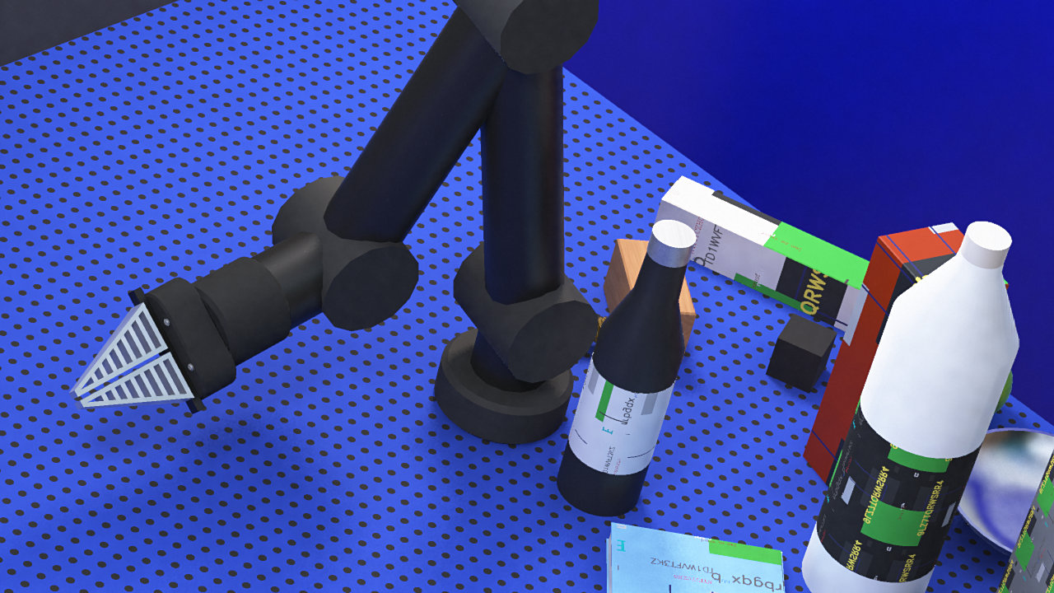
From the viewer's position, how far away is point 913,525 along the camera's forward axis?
2449 mm

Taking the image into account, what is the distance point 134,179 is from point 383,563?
17.05 inches

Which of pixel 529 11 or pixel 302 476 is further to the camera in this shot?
pixel 302 476

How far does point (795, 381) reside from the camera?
269.2 cm

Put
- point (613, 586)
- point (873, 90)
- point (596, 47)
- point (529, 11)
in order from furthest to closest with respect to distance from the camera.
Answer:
1. point (596, 47)
2. point (873, 90)
3. point (613, 586)
4. point (529, 11)

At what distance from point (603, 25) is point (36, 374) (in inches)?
38.85

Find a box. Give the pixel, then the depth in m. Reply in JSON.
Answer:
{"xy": [767, 253], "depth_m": 2.756}

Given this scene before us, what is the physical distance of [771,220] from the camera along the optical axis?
2.78 meters

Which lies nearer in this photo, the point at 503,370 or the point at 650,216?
the point at 503,370

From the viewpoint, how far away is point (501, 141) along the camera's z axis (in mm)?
2403

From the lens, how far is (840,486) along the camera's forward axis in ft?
8.10

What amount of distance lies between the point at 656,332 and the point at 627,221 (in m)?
0.38

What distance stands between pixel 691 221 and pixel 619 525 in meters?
0.35

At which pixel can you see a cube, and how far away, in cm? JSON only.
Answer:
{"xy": [801, 353], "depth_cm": 267.6}

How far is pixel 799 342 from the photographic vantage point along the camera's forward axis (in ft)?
8.79

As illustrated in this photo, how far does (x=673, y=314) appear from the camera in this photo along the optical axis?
8.018 ft

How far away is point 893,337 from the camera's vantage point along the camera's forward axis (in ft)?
7.83

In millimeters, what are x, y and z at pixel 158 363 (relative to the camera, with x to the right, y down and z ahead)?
(-245, 45, 2398)

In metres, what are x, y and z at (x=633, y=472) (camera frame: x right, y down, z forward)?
(0.074, 0.122, 2.513)
